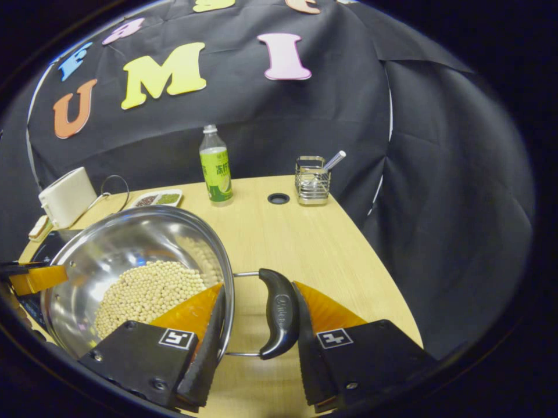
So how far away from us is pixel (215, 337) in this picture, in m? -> About 0.069 meters
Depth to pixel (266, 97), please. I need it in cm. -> About 55.1 centimeters
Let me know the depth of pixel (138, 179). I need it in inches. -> About 23.3 inches
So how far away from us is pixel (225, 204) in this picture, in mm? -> About 441 millimeters
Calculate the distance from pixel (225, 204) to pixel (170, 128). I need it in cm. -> About 42.2 centimeters
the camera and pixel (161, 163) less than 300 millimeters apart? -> No
